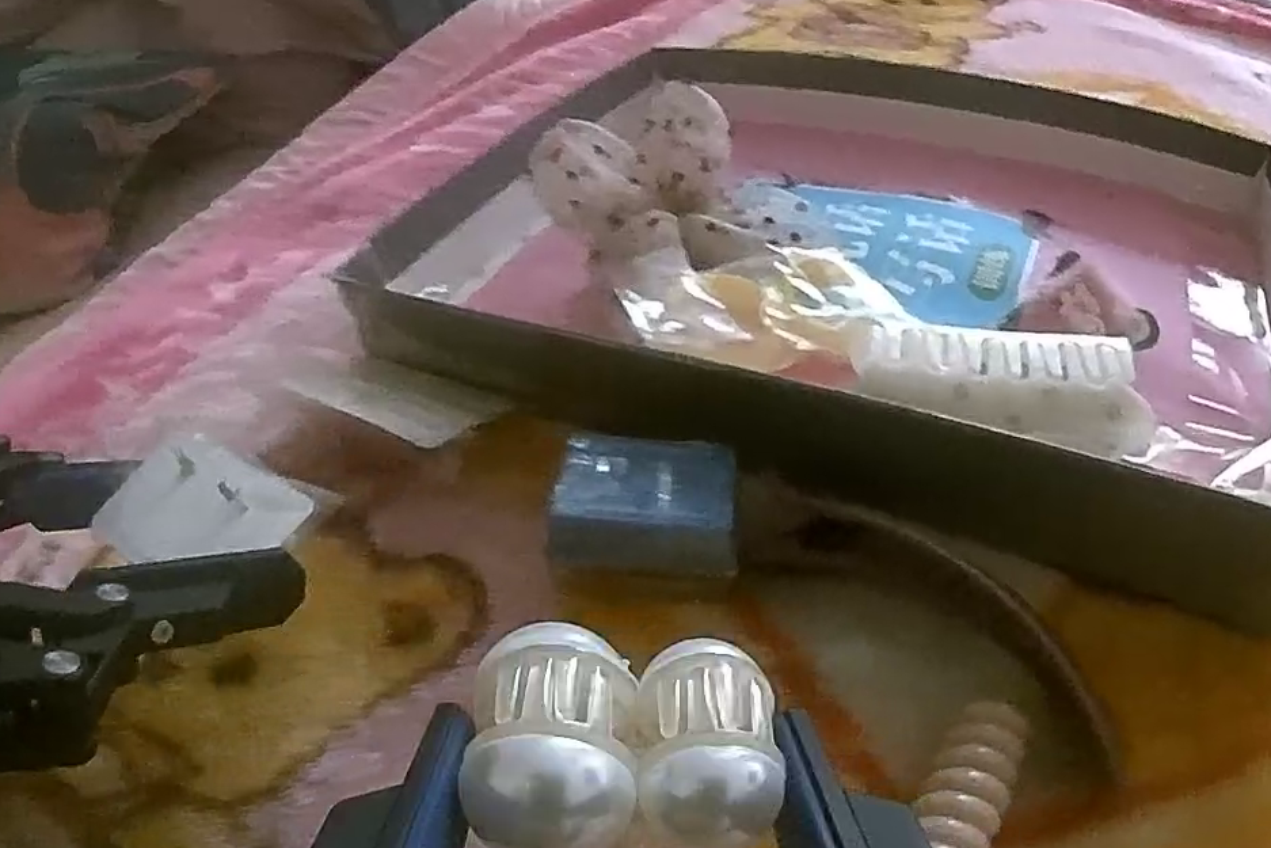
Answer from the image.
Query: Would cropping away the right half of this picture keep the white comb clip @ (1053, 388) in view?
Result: no
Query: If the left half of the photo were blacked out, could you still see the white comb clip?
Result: yes
